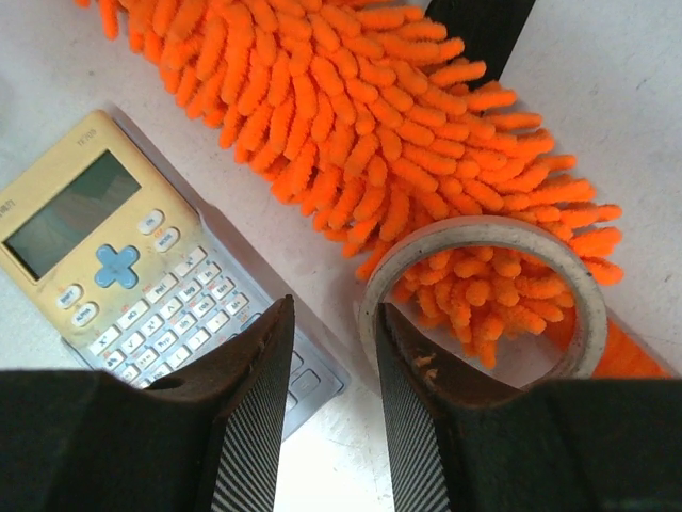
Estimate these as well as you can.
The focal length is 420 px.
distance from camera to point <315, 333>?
19.2 cm

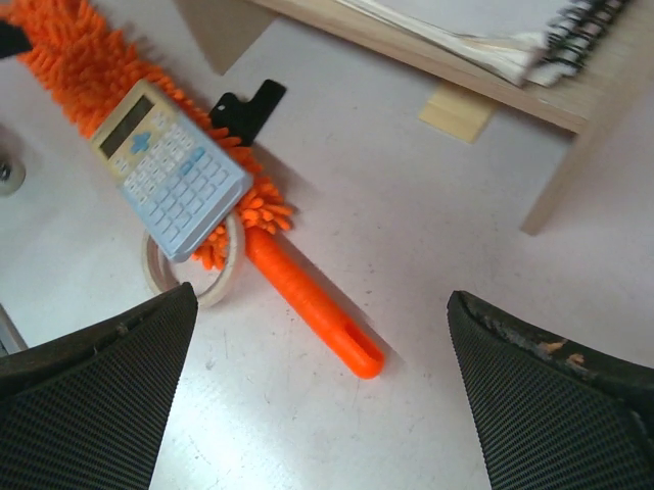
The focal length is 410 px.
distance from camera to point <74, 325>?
33.0 cm

